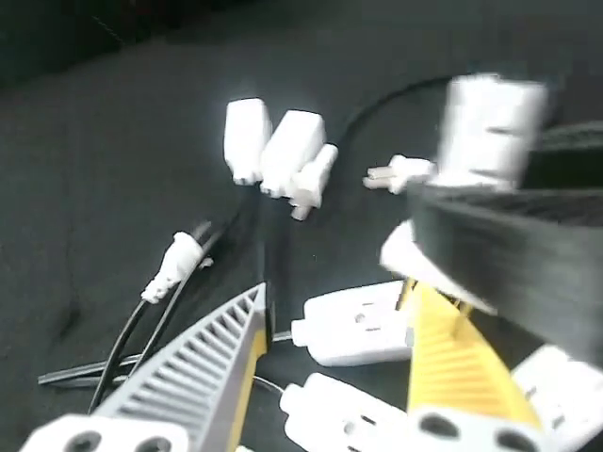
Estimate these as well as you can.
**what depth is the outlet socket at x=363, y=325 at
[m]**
Its depth is about 0.195 meters.

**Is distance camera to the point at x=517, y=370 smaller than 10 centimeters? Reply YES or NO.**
NO

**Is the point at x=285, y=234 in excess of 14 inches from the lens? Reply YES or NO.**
NO

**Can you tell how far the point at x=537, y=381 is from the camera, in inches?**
The depth is 7.1 inches.

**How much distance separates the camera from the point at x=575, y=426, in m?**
0.167 meters, roughly.

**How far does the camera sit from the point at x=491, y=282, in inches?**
3.0 inches.

